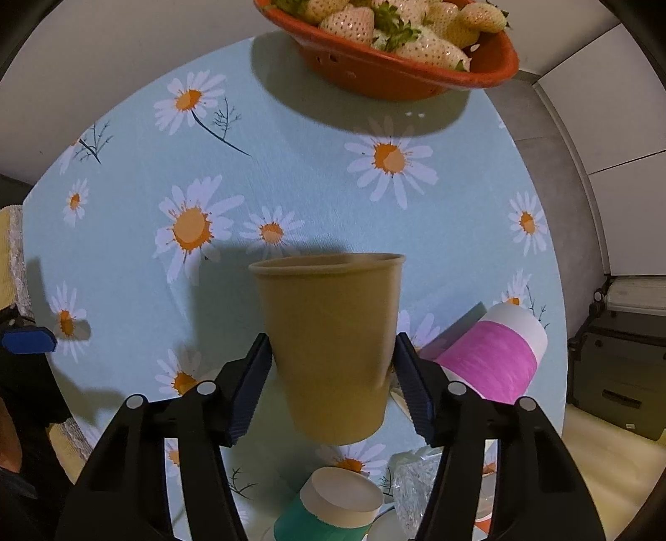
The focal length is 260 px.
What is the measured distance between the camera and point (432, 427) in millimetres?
63

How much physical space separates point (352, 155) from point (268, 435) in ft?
0.623

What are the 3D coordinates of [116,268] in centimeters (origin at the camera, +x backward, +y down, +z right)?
(-12.9, -0.3, -14.8)

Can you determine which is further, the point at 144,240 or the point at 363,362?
the point at 144,240

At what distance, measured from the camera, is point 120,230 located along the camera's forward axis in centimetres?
13.0

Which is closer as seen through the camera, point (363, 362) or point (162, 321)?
point (363, 362)

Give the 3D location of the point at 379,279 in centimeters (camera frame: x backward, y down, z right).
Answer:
(-8.9, 0.3, 1.6)

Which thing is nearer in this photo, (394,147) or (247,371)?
(247,371)

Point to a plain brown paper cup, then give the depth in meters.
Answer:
[329,341], 0.090 meters

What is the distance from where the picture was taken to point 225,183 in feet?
0.459

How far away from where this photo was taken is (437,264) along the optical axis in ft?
0.511

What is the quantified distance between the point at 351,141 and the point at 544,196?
22.9cm

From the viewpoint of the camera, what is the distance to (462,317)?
158 mm

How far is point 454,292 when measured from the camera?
0.516ft

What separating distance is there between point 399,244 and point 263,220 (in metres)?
0.082

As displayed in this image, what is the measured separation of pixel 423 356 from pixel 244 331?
11.4cm

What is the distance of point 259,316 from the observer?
0.467 ft

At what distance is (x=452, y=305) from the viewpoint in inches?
6.18

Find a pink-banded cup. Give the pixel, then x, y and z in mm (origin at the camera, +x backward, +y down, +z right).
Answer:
[496,354], at (-110, 43, 86)
